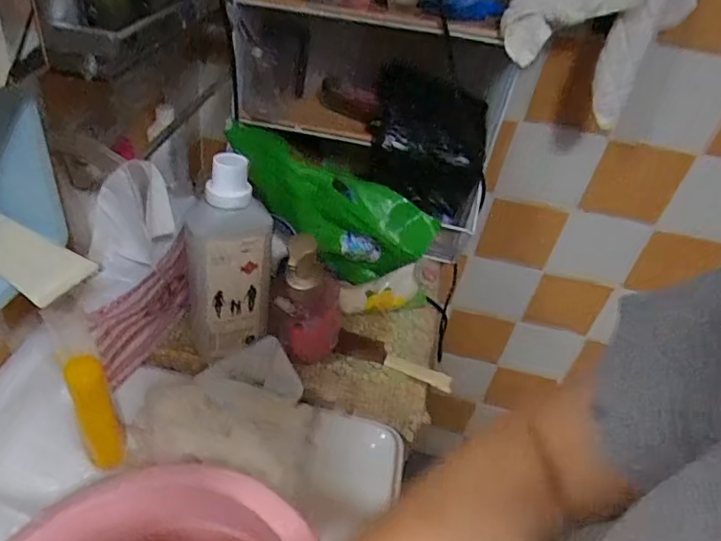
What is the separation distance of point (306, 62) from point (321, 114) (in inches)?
4.51

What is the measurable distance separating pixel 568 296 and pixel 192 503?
1.011 meters

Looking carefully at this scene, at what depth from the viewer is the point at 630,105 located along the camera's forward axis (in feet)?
2.894

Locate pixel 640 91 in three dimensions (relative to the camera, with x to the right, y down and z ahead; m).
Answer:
(0.432, -0.278, 0.862)

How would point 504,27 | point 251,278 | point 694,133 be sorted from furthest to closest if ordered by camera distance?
point 694,133 → point 504,27 → point 251,278

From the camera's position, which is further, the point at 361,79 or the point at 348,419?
the point at 361,79

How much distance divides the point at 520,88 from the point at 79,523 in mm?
833

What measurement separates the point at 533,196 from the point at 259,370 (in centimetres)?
75.0

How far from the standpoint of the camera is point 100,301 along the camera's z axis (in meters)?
0.547

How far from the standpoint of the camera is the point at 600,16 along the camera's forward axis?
2.663 feet

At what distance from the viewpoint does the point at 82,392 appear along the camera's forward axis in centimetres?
53.7

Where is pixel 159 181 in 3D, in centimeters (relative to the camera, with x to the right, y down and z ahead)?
(-22.1, -9.8, 56.3)

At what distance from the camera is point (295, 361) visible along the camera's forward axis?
27.07 inches

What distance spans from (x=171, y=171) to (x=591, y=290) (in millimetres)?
942

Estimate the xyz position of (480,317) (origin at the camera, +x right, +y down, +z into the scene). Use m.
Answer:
(0.297, 0.117, 1.355)

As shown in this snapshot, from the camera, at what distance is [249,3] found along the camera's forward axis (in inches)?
31.38

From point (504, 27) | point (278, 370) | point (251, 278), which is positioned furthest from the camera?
point (504, 27)

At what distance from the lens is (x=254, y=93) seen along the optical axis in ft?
3.143

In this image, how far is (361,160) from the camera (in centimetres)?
87.0

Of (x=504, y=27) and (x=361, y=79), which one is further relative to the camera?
(x=361, y=79)

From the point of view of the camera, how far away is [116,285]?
558 millimetres

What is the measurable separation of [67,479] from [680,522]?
0.658 meters

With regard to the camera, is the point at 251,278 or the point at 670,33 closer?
the point at 251,278
